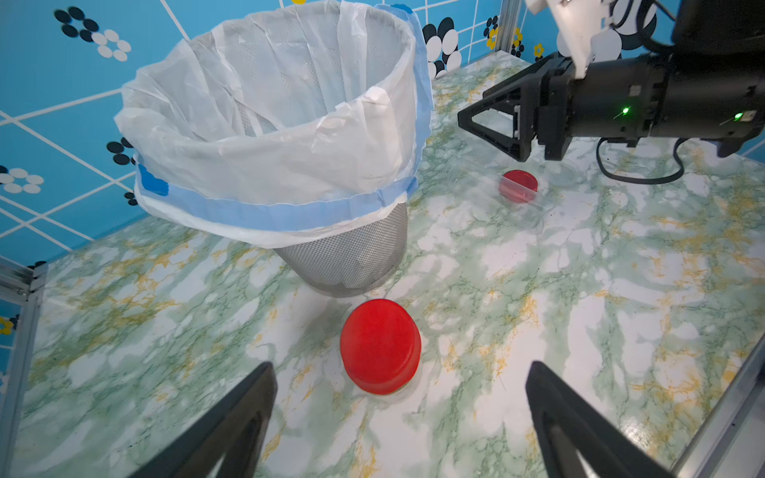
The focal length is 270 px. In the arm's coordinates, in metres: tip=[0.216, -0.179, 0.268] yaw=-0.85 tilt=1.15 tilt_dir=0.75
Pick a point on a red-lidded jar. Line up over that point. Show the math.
Red-lidded jar: pixel (380, 345)
Spot straight below the gripper: (412, 429)
Offset right in the picture ~ -0.022 m
Offset up in the picture ~ 0.048 m
Picture right, in the arm's axes = (cos(yaw), sin(yaw)) = (cos(-0.85), sin(-0.85)) = (0.660, -0.751)
Picture up, in the arm's axes = (-sin(yaw), cos(yaw)) = (0.751, 0.660)
Move = offset right * picture right + offset up * picture up = -0.022 * (0.660, -0.751) + 0.048 * (0.751, 0.660) = (0.022, 0.048) m
Target = tip + move = (0.216, -0.179) + (0.022, 0.048) = (0.238, -0.131) m
Distance to move = sqrt(0.022**2 + 0.048**2) = 0.053 m
Lined up already (within 0.02 m)? 0.053 >= 0.02, so no
